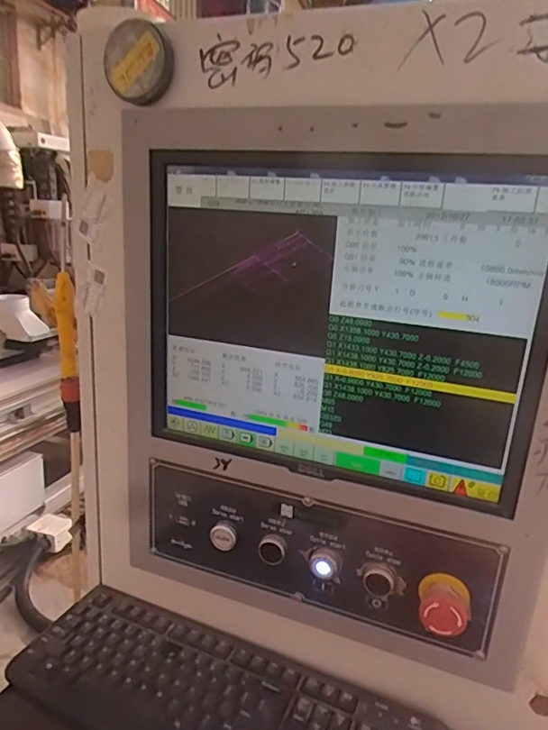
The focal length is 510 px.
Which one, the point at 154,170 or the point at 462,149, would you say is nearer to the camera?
the point at 462,149

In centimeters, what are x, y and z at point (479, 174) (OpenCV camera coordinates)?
(15.7, -14.6, 38.8)

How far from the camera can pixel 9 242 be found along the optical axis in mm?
2268

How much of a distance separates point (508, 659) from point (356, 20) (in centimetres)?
56.4

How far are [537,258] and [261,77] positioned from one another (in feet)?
0.900

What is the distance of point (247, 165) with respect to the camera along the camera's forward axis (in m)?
0.448

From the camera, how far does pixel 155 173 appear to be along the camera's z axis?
1.579 feet

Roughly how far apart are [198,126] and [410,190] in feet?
0.630

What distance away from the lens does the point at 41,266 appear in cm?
244.0

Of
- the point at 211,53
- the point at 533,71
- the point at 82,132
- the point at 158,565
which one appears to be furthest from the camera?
the point at 158,565

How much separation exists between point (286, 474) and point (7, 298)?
1.944 metres

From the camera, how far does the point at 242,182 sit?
0.455 meters

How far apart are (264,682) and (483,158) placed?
1.784 ft

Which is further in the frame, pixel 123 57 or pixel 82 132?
pixel 82 132

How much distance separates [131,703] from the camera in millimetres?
509

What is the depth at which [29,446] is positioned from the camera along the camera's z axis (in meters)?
2.233

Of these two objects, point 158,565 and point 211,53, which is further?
point 158,565

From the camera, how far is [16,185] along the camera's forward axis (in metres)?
1.960

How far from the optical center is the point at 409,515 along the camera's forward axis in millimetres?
477

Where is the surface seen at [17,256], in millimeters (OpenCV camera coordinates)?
(-1189, -504, 2351)

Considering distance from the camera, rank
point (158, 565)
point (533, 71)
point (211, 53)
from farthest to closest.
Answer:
1. point (158, 565)
2. point (211, 53)
3. point (533, 71)

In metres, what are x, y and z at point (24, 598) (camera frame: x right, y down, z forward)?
(-0.985, 0.925, 2.005)

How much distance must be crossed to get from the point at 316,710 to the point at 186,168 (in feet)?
1.792
